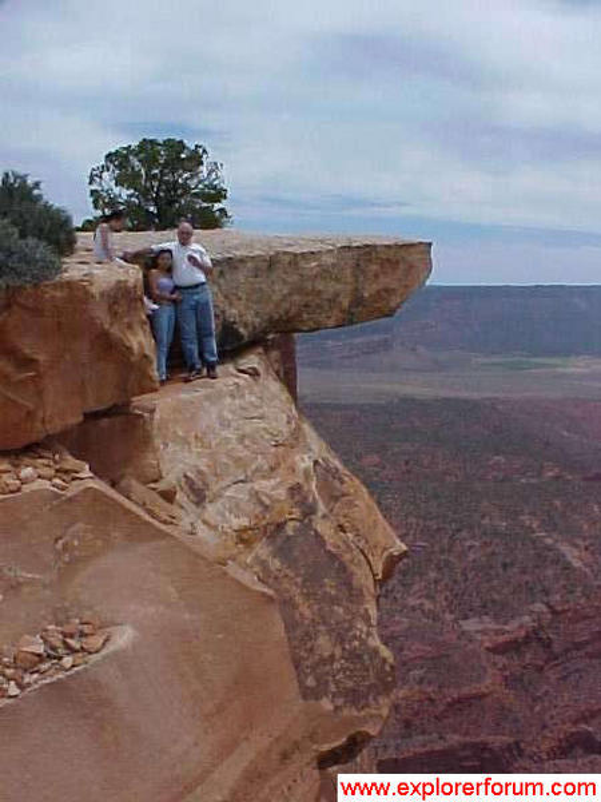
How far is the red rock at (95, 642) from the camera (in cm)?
725.0
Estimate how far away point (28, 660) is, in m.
7.020
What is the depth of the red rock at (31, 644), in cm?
711.3
